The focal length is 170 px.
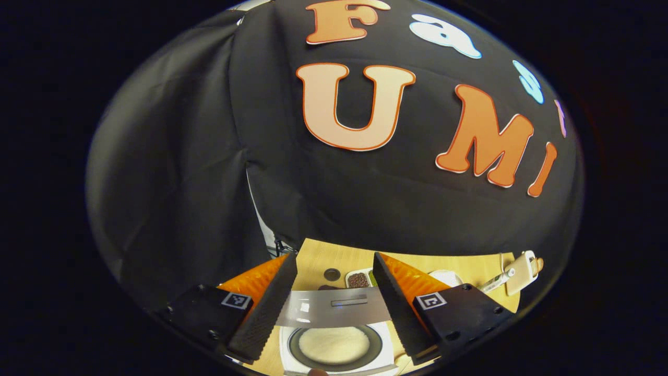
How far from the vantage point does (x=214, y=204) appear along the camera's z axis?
518 millimetres

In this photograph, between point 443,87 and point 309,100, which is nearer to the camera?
point 443,87

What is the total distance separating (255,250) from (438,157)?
1049 mm

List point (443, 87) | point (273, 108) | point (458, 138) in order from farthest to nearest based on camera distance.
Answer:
point (273, 108), point (458, 138), point (443, 87)

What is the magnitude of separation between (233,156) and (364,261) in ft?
2.258

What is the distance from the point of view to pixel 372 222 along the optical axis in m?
0.617

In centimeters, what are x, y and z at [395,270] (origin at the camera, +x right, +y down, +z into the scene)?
(5.0, 7.3, 11.2)

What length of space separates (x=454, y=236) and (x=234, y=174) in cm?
96.1

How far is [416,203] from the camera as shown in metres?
0.504

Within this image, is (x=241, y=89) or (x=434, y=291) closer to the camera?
(x=434, y=291)

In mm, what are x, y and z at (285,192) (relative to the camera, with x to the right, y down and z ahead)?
(-220, 16, 734)

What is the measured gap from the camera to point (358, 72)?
0.329 meters

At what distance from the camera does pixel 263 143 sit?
0.575m

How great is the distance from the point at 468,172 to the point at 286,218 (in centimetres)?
84.7

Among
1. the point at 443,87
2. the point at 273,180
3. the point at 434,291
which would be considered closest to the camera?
the point at 434,291

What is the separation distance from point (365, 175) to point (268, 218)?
2.054ft

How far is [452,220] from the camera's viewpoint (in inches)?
19.47

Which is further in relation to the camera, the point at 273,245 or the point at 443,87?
the point at 273,245

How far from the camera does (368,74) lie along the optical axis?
0.323 m

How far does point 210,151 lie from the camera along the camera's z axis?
45.2 cm

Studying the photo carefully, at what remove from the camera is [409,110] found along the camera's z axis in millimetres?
348

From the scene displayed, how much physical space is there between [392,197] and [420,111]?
0.313 metres

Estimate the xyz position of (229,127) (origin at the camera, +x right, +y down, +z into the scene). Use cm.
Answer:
(-39.6, -27.0, 50.8)
